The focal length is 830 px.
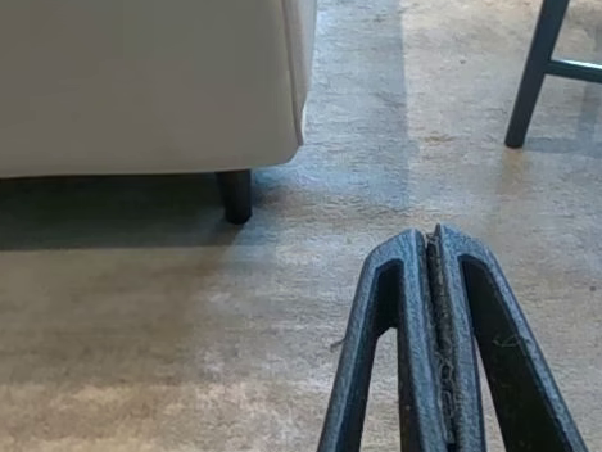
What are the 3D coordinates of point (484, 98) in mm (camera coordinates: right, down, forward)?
(273, -186, 1229)

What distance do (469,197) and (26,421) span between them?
600 mm

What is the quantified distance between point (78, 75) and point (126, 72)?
4.8cm

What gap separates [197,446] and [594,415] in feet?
1.36

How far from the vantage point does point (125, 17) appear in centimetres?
81.5

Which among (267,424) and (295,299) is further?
(295,299)

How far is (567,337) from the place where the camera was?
2.967 feet

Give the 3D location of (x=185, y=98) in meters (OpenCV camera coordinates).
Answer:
(-0.118, -0.129, 0.876)

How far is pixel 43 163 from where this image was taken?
94.9cm

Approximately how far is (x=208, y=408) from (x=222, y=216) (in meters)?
0.29

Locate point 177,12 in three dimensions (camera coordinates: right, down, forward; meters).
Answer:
(-0.115, -0.198, 0.807)

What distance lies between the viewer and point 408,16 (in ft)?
4.58

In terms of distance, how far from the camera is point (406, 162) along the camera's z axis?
1.14 m

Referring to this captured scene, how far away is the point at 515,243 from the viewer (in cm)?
101.4

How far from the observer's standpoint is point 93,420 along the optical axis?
2.890ft

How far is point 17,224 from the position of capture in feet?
3.64

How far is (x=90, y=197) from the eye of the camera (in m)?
1.13

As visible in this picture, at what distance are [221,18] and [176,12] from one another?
4.2 centimetres

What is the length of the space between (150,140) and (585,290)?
52.5 centimetres
